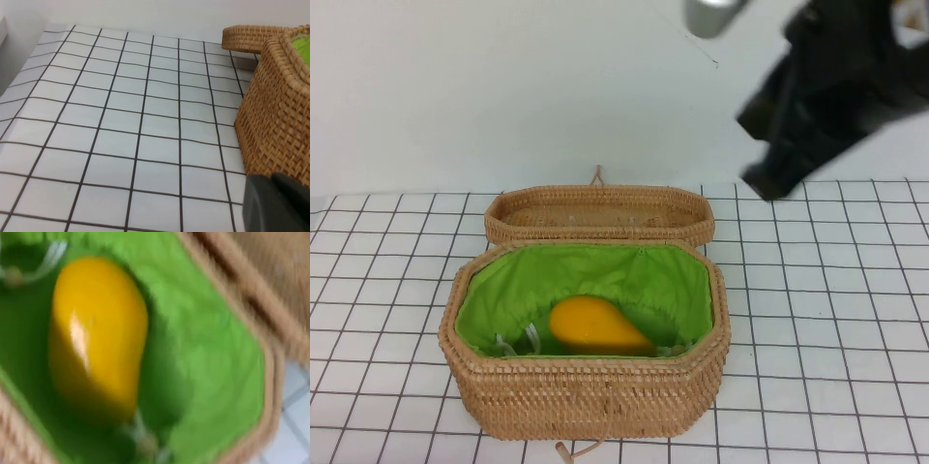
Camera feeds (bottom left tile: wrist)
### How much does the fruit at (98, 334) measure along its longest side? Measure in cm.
I'd guess 10.5 centimetres.

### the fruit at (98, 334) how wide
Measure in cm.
That'd be about 6.1 centimetres.

